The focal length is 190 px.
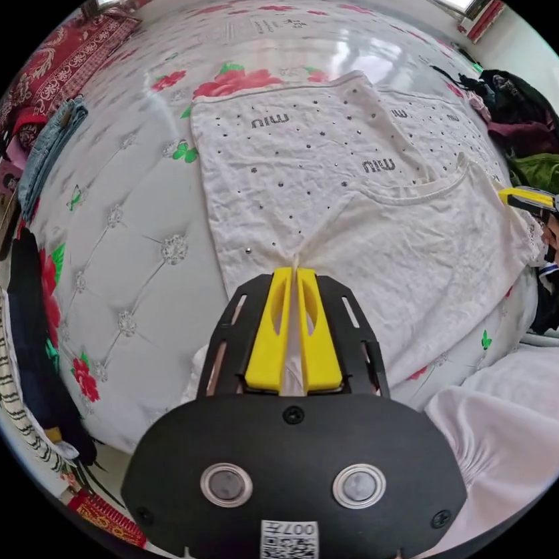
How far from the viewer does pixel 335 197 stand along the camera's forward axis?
197mm

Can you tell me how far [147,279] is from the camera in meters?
0.20

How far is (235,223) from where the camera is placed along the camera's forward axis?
199 millimetres

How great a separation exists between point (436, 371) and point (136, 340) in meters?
0.41

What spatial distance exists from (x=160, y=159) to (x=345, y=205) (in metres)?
0.26

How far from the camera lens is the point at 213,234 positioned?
199 mm

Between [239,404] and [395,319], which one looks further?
[395,319]

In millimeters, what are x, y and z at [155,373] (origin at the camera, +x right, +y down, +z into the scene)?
(-163, 121, 197)

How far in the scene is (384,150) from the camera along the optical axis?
19.7 cm

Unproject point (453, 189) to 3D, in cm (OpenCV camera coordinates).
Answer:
(26.5, -13.6, 18.6)

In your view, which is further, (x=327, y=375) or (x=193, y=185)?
(x=193, y=185)

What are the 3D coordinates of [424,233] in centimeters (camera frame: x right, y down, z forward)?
(18.7, -5.9, 19.2)

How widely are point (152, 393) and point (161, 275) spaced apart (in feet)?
0.53

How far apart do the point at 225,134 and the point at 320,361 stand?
0.917 feet

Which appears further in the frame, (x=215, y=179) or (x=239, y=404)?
(x=215, y=179)

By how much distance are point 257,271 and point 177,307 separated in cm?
10.3

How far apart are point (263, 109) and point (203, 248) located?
0.721 ft

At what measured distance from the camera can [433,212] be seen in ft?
0.64

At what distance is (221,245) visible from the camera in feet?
0.65

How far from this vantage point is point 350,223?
193mm

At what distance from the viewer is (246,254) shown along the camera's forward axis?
0.20 meters
